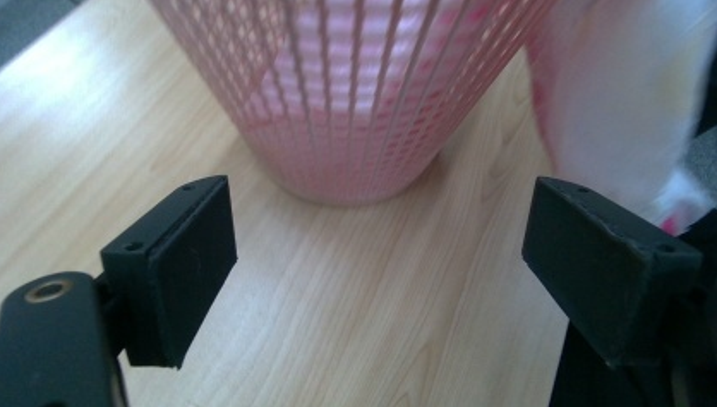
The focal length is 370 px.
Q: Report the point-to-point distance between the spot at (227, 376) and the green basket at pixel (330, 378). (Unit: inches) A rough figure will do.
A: Not in frame.
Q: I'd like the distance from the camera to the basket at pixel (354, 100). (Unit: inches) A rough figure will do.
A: 8 inches.
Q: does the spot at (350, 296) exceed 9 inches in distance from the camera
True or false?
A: True.
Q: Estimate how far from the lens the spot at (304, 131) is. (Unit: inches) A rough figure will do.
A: 9 inches.
